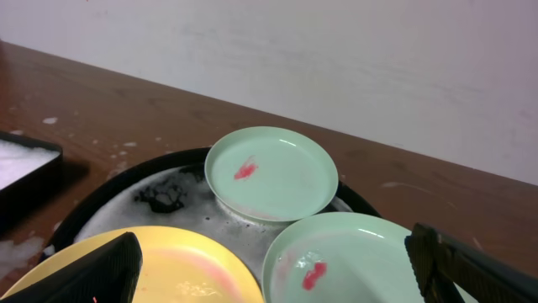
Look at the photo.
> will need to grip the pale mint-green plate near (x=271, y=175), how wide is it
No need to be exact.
19 cm
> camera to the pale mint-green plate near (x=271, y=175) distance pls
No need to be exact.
41 cm
